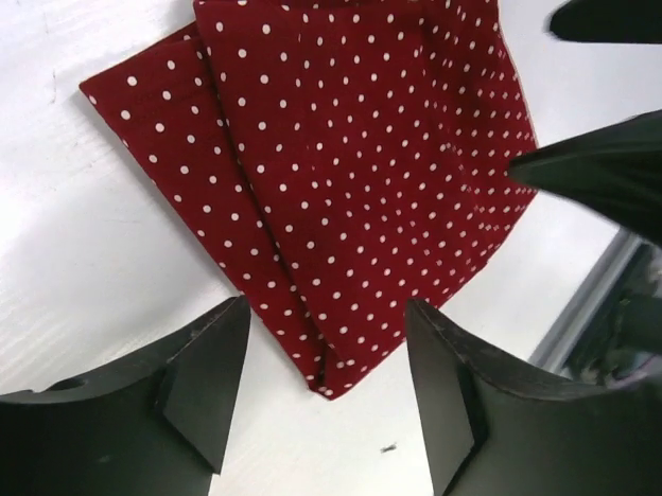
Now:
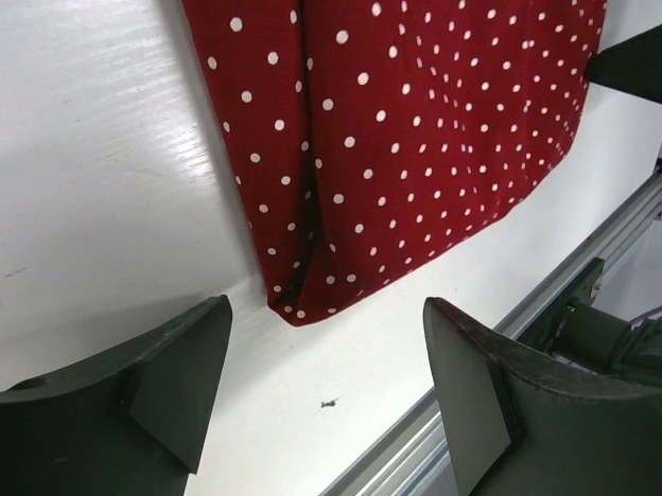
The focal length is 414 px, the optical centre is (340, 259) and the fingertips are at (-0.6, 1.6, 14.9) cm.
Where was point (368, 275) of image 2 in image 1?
[367, 352]
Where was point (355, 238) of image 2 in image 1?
[343, 335]
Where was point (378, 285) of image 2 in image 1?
[378, 358]
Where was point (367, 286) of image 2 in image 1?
[369, 362]
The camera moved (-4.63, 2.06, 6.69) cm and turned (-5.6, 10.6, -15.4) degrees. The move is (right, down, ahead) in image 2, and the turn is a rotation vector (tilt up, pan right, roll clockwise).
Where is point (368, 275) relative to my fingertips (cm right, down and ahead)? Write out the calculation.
Same point in image 1: (367, 352)
Lens distortion: small
With the camera's turn undone = (367, 352) rotated by (5.6, -10.6, 15.4) degrees = (271, 305)
Shift in x = 271 - 368 = -97 px
Pixels from centre = 271 - 340 = -69 px
Depth = (focal length · move right - pixels from centre · move ahead) / shift = (414 · (-4.63) - (-69) · 6.69) / (-97) = (-1916.82 - (-461.61)) / (-97) = -1455.21 / (-97) = 15.0 cm
Right of the camera = (x - centre x) · depth / focal length = (368 - 340) · 15.0 / 414 = 1.0 cm
Down from the camera = (y - centre y) · depth / focal length = (275 - 259) · 15.0 / 414 = 0.6 cm
From the fingertips = (right, down, depth) - fingertips = (1.0, 0.6, 15.0) - (-0.6, 1.6, 14.9) = (1.6, -1.0, 0.1) cm
If I closed now, would that point be between the fingertips? maybe
